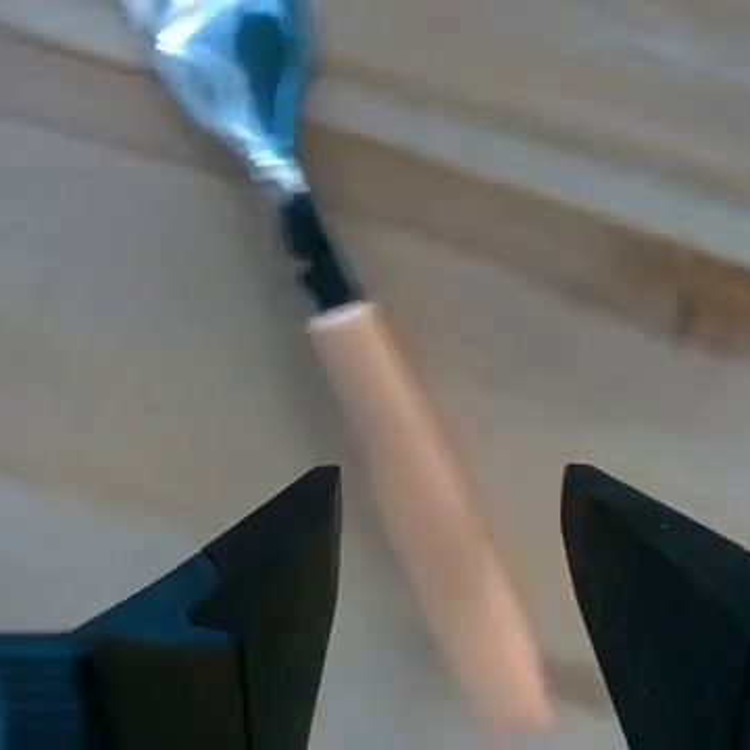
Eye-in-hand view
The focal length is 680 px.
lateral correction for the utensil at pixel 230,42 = left
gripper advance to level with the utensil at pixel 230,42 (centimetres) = 1.1
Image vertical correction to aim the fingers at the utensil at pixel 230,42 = up
